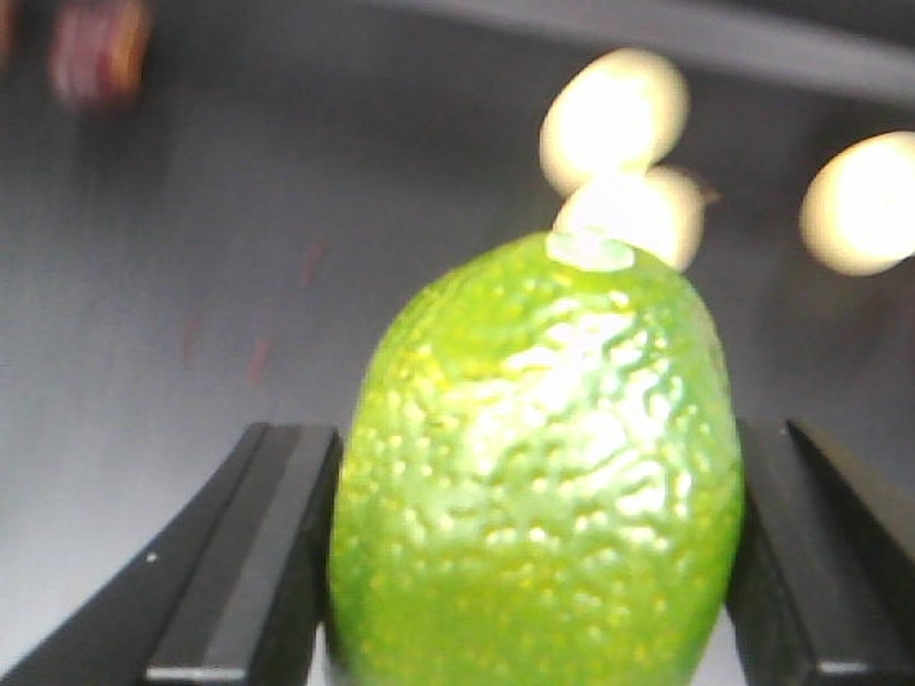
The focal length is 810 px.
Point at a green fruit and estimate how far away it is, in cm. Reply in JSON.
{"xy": [538, 497], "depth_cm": 8.8}
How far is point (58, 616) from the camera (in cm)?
45.6
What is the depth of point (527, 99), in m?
0.691
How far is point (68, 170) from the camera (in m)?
0.636
